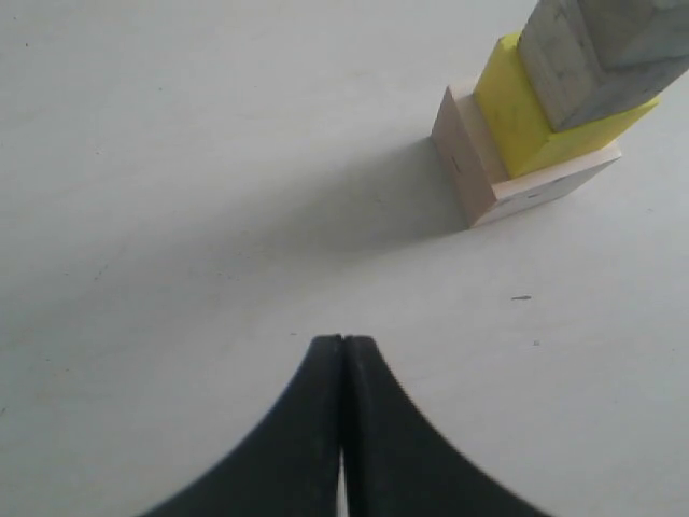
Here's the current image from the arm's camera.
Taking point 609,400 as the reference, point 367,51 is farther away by 6.5 cm.
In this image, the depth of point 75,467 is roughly 36.6 cm.
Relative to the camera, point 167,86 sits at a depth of 42.6 cm.
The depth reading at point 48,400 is 37.6 cm.
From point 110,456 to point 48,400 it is 6.0 cm.
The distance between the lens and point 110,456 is 36.6 cm.
